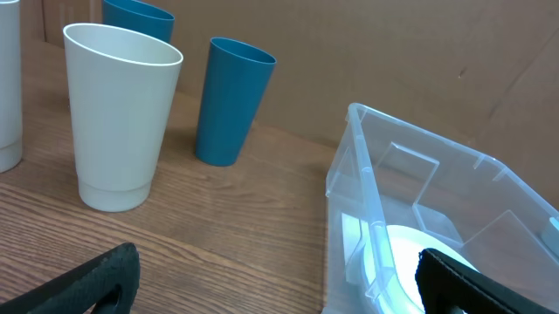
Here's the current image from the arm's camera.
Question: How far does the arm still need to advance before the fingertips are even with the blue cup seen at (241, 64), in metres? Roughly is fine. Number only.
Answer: 0.28

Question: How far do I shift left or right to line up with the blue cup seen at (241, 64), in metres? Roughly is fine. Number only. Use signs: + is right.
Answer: -0.05

